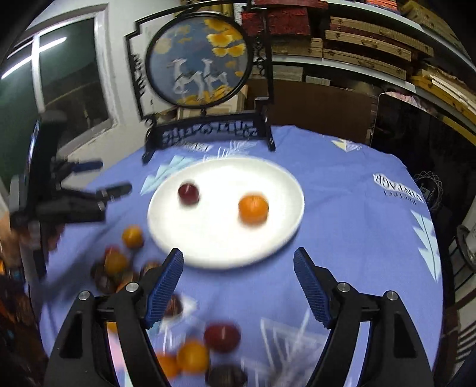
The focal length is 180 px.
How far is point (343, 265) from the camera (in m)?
0.21
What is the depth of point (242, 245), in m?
0.25
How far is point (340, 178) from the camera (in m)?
0.36
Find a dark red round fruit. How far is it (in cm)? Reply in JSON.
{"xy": [222, 338], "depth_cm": 13.8}
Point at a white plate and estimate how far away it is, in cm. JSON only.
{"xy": [210, 235], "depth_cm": 27.0}
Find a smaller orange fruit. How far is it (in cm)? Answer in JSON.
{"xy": [253, 207], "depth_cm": 25.9}
